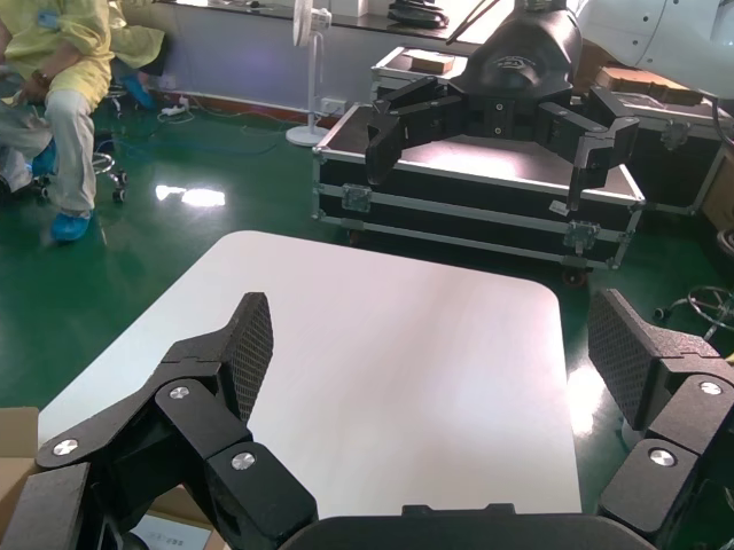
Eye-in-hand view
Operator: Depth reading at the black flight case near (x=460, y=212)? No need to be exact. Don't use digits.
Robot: two hundred four centimetres
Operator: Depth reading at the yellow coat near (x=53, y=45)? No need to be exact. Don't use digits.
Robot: two hundred seventeen centimetres
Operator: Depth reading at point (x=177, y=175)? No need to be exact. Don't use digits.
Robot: two hundred ninety-five centimetres
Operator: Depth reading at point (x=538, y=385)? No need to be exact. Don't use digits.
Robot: sixty-three centimetres
